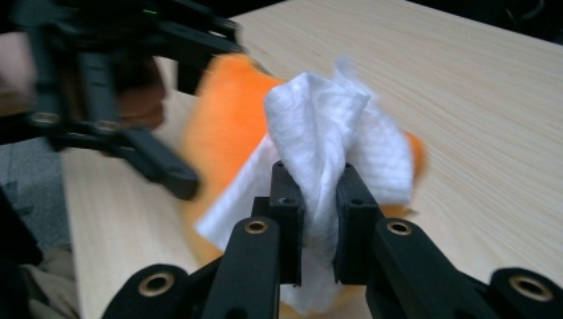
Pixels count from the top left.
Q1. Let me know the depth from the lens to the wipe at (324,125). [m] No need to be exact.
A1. ~0.10 m

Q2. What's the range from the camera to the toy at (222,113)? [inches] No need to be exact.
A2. ~5 in

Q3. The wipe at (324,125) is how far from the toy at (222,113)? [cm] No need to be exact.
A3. ~5 cm

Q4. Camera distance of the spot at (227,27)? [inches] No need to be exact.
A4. ~7 in

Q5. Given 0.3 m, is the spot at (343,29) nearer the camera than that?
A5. No

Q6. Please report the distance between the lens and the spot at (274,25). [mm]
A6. ~508 mm

